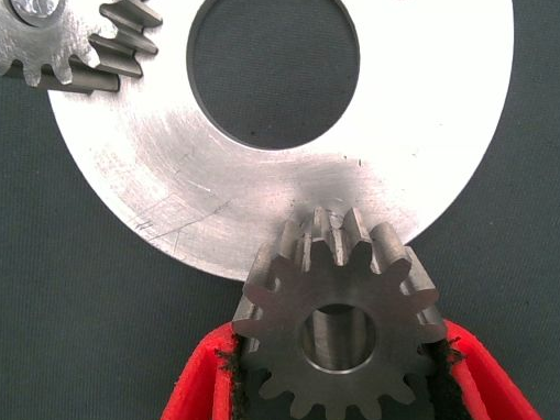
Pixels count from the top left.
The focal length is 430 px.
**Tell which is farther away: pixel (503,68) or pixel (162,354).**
pixel (162,354)

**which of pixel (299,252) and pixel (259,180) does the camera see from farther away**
pixel (259,180)

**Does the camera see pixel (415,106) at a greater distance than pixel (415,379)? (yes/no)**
No

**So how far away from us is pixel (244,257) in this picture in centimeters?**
14.1

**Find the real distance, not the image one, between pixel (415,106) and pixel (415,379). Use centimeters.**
9.7

